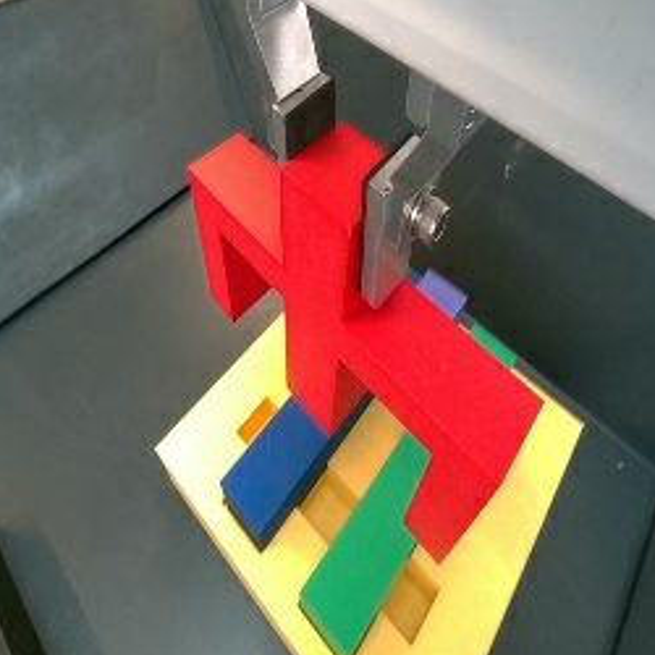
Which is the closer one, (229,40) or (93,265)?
(93,265)

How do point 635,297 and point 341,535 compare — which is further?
point 635,297

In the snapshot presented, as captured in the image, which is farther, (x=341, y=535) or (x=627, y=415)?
(x=627, y=415)

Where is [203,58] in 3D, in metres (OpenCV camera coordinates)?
(-0.161, -0.260, 0.522)

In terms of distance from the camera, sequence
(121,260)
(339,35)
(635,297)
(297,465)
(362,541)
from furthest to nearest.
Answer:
(121,260) > (339,35) > (635,297) > (297,465) > (362,541)

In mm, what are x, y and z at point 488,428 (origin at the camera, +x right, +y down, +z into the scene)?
(50, 23, 127)

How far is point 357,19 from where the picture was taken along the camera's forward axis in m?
0.083

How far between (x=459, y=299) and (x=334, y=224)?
172mm

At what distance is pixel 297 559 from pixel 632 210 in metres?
0.303

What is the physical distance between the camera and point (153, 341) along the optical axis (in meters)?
0.402

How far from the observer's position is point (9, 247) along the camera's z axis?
405 mm

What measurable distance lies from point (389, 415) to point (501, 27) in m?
0.264

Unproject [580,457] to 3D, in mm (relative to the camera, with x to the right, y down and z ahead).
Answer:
(223, 86, 362)

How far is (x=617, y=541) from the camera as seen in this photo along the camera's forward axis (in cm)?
32.9

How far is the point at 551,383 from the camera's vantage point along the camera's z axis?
15.69 inches

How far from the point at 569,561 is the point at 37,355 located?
0.492 m

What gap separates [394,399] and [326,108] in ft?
0.252

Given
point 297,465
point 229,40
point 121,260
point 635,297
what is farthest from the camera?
point 229,40

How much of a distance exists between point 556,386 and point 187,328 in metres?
0.366

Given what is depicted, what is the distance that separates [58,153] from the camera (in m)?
0.432

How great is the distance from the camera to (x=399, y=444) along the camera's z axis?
27.3 cm

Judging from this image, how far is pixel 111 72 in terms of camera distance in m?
0.464

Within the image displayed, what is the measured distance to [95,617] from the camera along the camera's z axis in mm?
289
